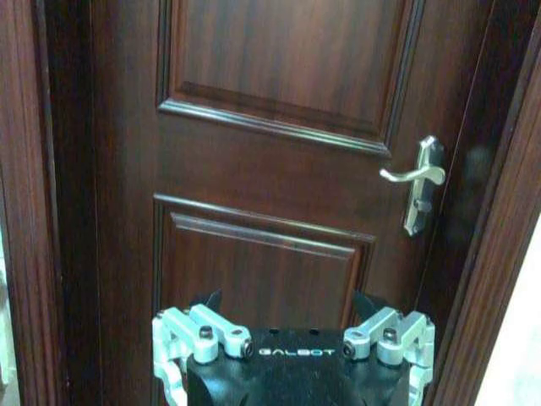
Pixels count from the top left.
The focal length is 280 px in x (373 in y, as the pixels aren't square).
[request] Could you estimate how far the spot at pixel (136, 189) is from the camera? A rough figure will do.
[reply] 21 in.
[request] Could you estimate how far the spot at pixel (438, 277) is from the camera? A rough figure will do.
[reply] 21 in.
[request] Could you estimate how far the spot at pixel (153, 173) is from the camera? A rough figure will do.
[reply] 21 in.
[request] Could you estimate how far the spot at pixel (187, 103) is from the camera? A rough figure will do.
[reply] 20 in.
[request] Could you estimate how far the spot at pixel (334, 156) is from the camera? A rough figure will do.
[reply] 21 in.
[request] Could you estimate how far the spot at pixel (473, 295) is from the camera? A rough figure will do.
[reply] 18 in.
